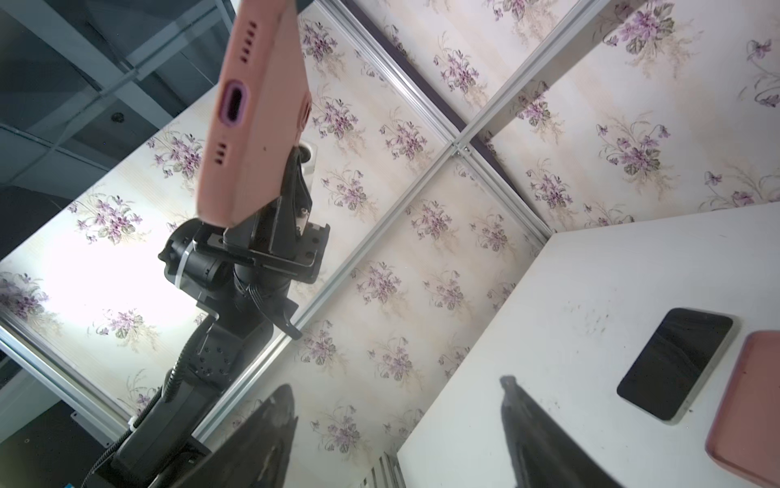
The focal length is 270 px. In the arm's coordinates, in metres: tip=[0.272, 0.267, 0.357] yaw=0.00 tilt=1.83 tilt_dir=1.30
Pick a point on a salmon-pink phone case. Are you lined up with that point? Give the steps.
Salmon-pink phone case: at (264, 97)
Going straight down, the gripper lands at: (392, 397)
Offset right in the image ≈ 0.039 m, ignoring height (the point only appears left of the landing spot because of the viewpoint)
Offset up in the image ≈ -0.002 m
Image right, in the arm's axes = (cos(yaw), sin(yaw)) = (cos(0.00), sin(0.00)) = (1.000, 0.000)
Image up, in the arm's axes = (-sin(yaw), cos(yaw)) = (0.000, 1.000)
Move = offset right * image right + offset up * image up = 0.039 * (1.000, 0.000) + (-0.002) * (0.000, 1.000) = (0.039, -0.002) m
New position = tip + move = (0.272, 0.267) + (0.039, -0.002) = (0.311, 0.265) m
Length of the move = sqrt(0.039^2 + (-0.002)^2) = 0.039 m
Lined up (within 0.02 m)? 0.039 >= 0.02, so no
